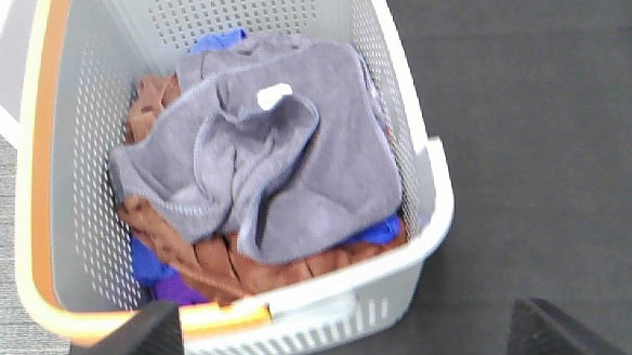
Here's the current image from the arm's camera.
- Straight-line distance, gripper fingertips to the brown cloth located at x=212, y=266?
- 34.1cm.
- How far is the small white tag in front of your fingers, counting only the gripper's forward direction?
- 35.2cm.
- Gripper needs to go left or right to reach the small white tag?
- Left.
